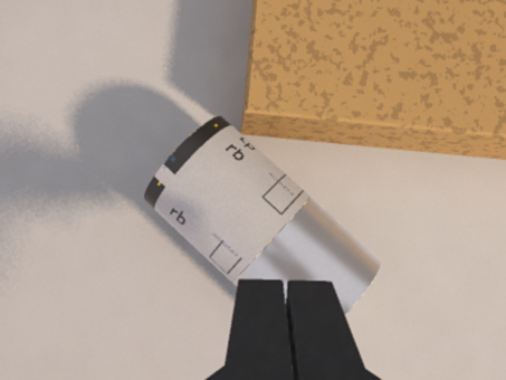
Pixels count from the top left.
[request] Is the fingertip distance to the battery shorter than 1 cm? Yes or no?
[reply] No.
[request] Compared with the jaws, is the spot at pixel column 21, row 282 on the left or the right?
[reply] For the spot at pixel column 21, row 282, it's left.
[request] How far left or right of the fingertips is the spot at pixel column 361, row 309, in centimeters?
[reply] My estimate is 2.8 cm to the right.
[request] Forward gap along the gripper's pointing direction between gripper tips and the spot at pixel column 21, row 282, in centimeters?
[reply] 4.4 cm.
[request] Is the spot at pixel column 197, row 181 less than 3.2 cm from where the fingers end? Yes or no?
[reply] No.
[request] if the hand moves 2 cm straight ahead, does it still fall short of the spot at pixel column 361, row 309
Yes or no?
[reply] Yes.
